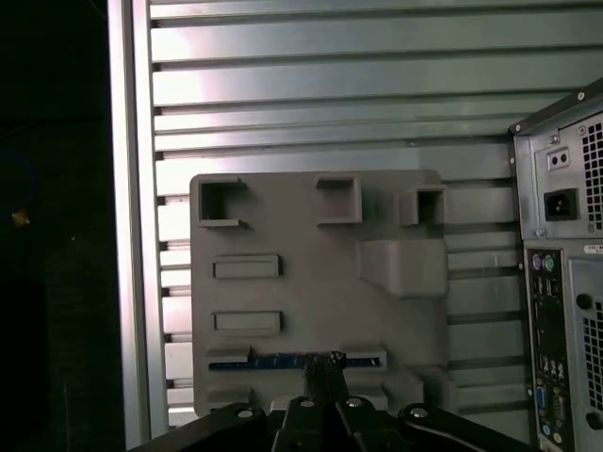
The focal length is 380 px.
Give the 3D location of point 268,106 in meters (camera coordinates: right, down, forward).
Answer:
(-0.027, -0.110, 0.329)

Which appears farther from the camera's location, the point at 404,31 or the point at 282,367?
the point at 404,31

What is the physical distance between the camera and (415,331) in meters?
0.319

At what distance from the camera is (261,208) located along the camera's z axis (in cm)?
31.9

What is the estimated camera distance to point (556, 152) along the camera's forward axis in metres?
0.294

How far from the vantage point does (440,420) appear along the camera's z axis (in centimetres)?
10.7

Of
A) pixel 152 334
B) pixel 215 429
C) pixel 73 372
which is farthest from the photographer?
pixel 73 372

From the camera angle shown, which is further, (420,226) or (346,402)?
(420,226)

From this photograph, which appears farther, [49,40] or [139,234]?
[49,40]

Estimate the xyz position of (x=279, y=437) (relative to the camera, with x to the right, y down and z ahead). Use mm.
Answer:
(-5, 51, 92)

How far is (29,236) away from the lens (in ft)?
3.683

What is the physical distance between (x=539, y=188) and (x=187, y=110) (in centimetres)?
31.1

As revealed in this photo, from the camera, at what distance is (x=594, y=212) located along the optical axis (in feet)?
0.852

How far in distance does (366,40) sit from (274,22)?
8.4 centimetres

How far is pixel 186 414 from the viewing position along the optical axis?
0.317 meters

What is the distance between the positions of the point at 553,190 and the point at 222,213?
0.892ft

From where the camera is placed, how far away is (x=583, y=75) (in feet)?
1.099

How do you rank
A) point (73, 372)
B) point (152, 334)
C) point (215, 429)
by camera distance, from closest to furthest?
point (215, 429) → point (152, 334) → point (73, 372)

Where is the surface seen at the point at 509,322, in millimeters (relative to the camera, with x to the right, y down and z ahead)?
(185, 81, 327)

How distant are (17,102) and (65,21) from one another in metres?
0.294

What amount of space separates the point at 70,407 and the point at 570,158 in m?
1.337

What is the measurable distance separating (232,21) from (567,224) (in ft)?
1.073

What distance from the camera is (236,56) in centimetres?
32.9
